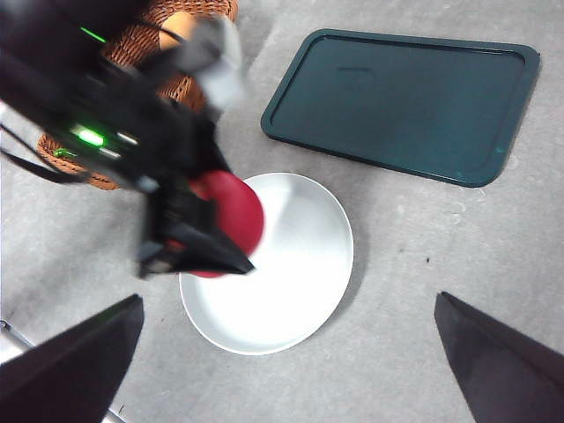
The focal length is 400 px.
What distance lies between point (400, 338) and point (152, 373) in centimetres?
24.9

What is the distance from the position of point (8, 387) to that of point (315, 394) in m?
0.306

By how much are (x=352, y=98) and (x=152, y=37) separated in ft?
1.104

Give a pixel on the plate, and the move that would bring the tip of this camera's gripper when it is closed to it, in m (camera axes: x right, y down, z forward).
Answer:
(300, 291), offset (0.010, 0.048, 0.258)

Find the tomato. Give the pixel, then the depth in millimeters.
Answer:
(235, 212), 276 millimeters

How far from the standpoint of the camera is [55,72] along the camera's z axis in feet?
0.667

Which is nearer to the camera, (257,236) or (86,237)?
(257,236)

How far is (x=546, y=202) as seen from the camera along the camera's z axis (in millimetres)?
342

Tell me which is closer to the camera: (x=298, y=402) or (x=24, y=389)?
(x=24, y=389)

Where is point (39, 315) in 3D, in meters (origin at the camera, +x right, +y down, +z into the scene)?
(-0.307, 0.130, 0.491)

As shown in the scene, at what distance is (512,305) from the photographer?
0.319 meters

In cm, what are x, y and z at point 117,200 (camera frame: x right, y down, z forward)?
(-22.7, -1.3, 52.9)

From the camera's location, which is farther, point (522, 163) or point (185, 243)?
point (522, 163)

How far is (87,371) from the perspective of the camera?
0.095m

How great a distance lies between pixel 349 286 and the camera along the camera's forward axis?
1.217 ft

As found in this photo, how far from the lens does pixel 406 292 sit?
0.351 metres

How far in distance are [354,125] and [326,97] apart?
58mm

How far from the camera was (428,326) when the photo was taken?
334 mm

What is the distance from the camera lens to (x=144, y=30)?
0.585m
